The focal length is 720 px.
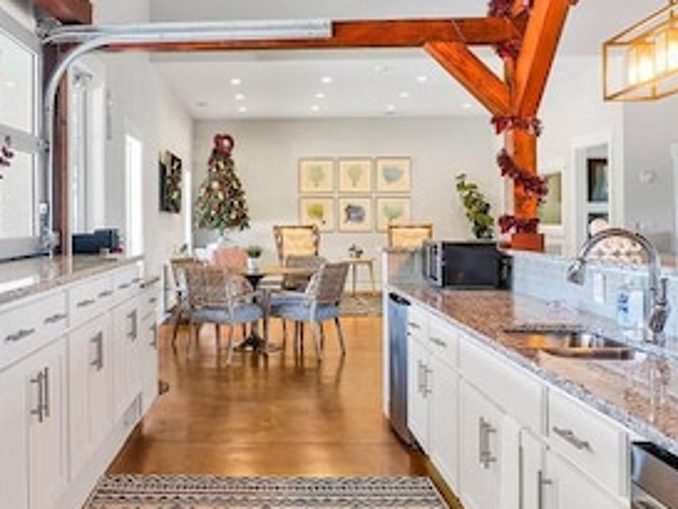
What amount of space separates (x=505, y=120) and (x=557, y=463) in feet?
12.7

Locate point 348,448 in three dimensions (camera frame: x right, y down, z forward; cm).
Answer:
(2, 101, 379)

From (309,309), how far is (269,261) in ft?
19.9

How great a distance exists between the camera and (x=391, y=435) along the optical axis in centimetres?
403

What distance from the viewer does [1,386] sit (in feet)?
6.14

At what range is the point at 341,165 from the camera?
11.9m

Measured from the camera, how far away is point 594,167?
8.54m

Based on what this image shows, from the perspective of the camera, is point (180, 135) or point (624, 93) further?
point (180, 135)

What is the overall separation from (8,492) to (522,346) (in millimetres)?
1554

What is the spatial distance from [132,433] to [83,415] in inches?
46.6

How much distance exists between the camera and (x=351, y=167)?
11879 mm

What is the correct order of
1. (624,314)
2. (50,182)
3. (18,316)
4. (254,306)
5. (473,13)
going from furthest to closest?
1. (473,13)
2. (254,306)
3. (50,182)
4. (624,314)
5. (18,316)

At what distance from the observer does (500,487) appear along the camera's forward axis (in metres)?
2.27

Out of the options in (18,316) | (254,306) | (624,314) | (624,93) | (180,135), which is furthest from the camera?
(180,135)

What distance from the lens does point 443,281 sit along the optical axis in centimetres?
394

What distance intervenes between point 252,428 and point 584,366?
2.49m

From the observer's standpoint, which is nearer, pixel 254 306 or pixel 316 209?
pixel 254 306

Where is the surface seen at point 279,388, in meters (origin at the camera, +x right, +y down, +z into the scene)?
(-0.45, 0.94, 5.03)

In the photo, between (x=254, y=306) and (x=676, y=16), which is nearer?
(x=676, y=16)

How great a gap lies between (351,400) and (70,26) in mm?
2915

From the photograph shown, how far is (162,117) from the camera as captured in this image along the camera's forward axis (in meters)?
8.34

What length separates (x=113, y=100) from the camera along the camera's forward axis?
562 centimetres

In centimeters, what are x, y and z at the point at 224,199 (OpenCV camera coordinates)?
(-174, -81, 1045)
